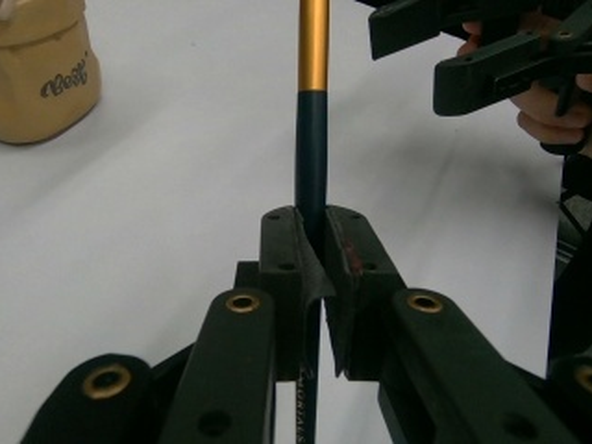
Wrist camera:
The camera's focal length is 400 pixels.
sensor-to-point x=0, y=348 distance (m): 0.158
sensor-to-pot at x=17, y=74 distance (m): 0.196
the brush at x=309, y=139 z distance from camera (m): 0.089
nearer item, point x=10, y=317 vs point x=191, y=156: point x=10, y=317
